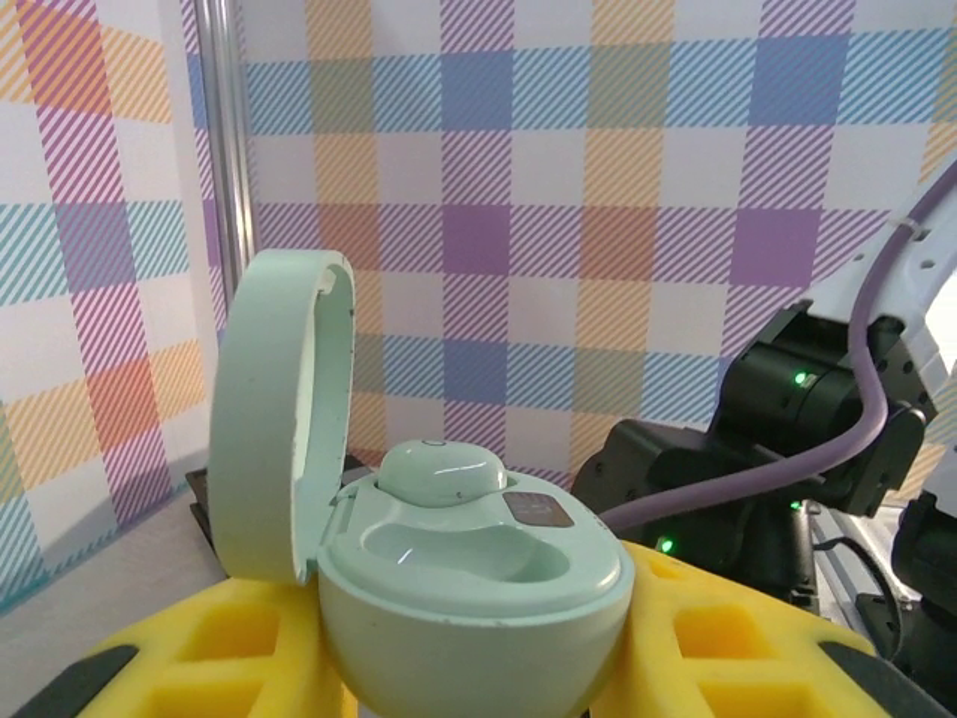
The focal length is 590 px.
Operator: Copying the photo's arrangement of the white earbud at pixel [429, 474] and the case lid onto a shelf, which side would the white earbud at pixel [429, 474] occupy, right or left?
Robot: Right.
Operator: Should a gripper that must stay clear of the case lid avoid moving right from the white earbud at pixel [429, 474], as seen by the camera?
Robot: No.
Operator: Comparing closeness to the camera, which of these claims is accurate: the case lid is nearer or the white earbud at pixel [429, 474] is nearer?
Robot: The case lid is nearer.
